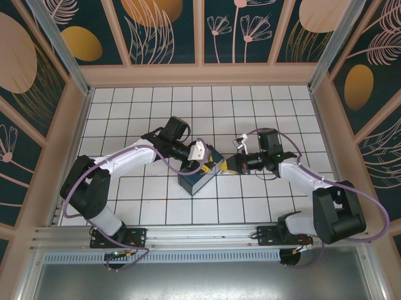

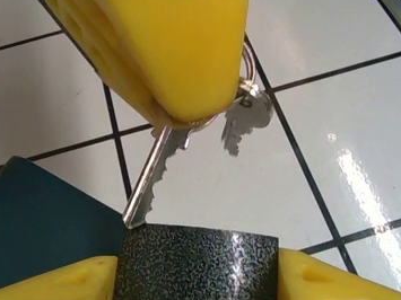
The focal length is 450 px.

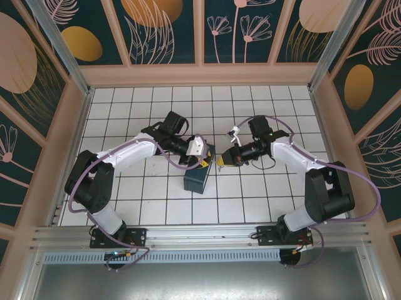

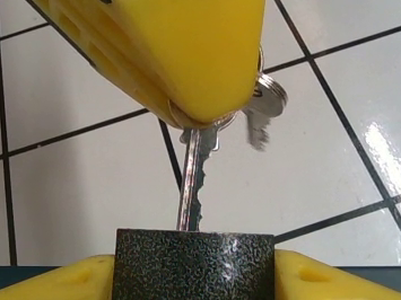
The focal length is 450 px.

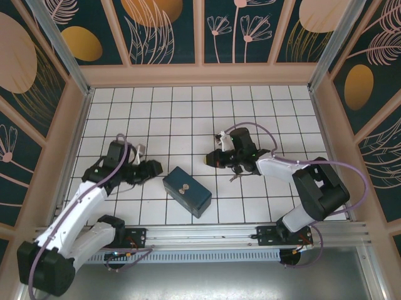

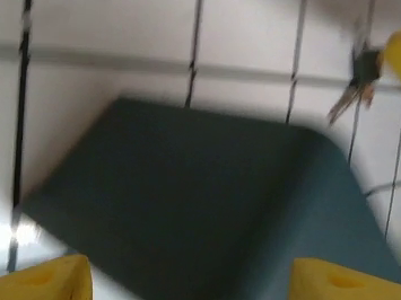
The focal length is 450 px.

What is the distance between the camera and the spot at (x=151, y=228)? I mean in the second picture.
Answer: 9.0 cm.
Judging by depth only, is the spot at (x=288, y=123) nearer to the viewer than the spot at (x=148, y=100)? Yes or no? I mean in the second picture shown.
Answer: No.
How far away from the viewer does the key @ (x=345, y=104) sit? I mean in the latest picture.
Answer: 38.5 cm.
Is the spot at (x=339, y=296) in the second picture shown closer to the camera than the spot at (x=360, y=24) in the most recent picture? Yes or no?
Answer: Yes.
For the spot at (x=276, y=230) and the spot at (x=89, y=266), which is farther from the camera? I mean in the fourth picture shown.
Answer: The spot at (x=276, y=230).
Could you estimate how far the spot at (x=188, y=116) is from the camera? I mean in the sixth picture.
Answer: 18.1 cm.
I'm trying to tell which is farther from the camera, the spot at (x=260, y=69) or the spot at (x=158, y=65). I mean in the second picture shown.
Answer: The spot at (x=260, y=69).
